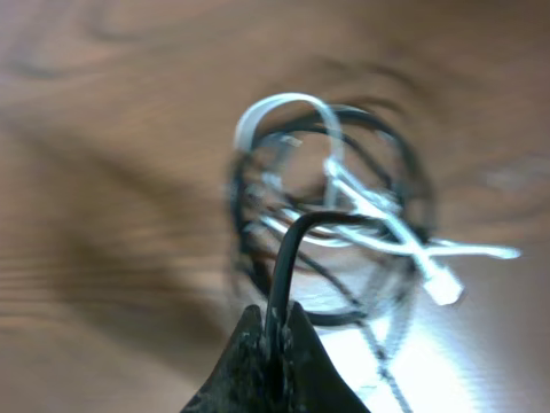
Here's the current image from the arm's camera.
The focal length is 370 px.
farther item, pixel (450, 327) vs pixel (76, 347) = pixel (76, 347)
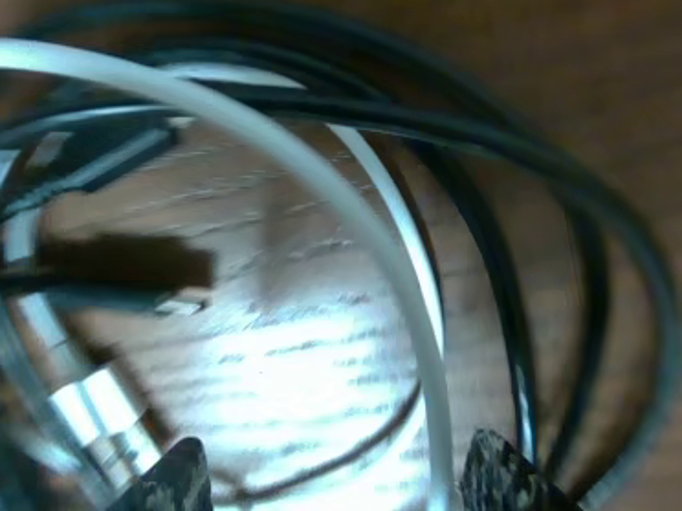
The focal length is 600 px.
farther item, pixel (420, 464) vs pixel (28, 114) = pixel (420, 464)
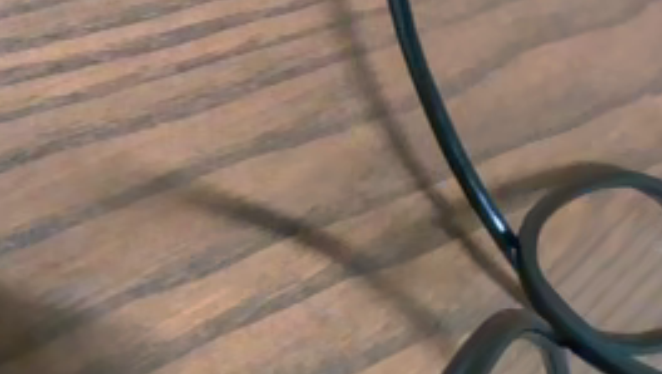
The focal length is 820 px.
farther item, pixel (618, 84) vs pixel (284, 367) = pixel (618, 84)
